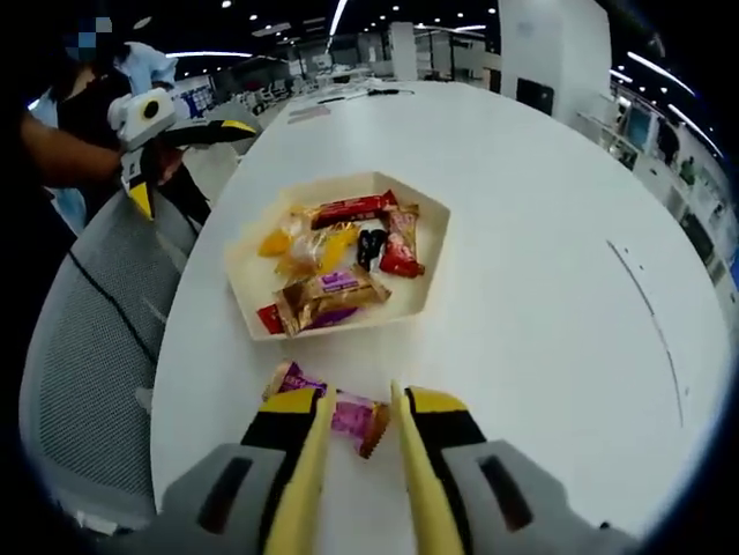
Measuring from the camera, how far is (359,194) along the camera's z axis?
281 mm

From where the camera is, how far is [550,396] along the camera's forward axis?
125 mm

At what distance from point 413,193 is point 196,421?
29.8 cm

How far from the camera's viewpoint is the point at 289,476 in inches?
1.80

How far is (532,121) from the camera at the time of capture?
0.530m

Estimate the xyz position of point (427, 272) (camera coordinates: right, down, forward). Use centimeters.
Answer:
(4.9, -0.8, 18.6)

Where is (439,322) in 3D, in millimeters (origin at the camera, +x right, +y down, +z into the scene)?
(57, 30, 178)

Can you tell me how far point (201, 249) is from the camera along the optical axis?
0.283 metres

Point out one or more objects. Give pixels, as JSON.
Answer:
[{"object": "grey mesh chair", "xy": [87, 347]}, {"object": "purple candy", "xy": [348, 413]}]

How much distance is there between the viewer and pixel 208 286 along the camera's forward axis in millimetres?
236

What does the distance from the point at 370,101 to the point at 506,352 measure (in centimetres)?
92.8

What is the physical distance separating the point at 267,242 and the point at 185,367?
0.157m

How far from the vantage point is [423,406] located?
0.081 meters

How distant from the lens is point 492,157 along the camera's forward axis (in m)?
0.342

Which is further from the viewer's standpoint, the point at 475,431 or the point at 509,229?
the point at 509,229

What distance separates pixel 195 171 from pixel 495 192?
4256mm

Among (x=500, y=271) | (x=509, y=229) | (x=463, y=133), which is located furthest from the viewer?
(x=463, y=133)

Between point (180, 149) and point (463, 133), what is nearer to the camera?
point (180, 149)
